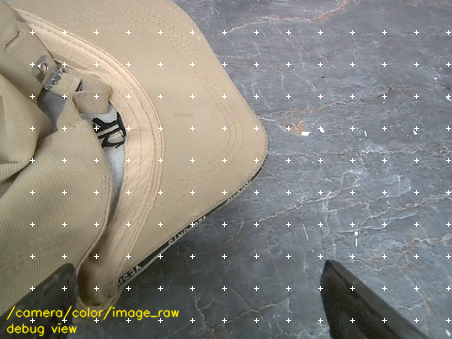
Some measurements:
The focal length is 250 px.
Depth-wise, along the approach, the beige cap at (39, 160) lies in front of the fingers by 6 centimetres.
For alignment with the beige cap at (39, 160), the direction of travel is left.
